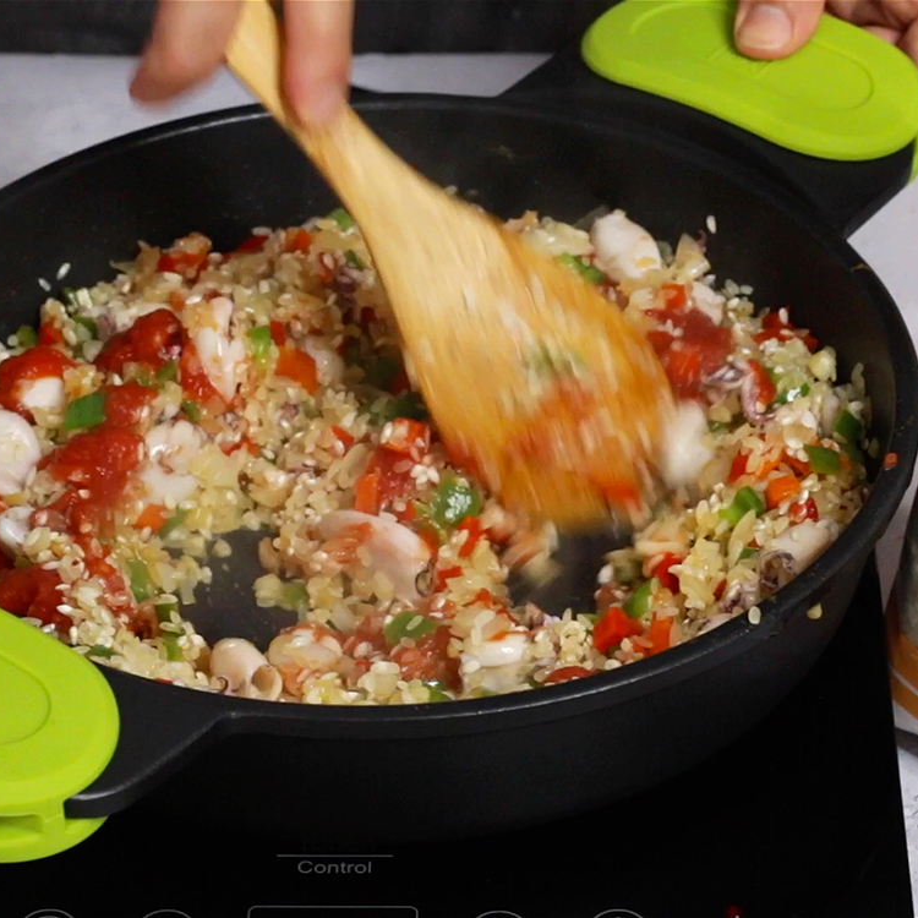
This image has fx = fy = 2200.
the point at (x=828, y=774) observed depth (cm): 60
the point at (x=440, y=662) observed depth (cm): 61
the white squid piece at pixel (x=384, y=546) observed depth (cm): 64
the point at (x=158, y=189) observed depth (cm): 71
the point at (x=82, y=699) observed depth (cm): 50
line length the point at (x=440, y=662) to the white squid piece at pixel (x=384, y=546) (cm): 5
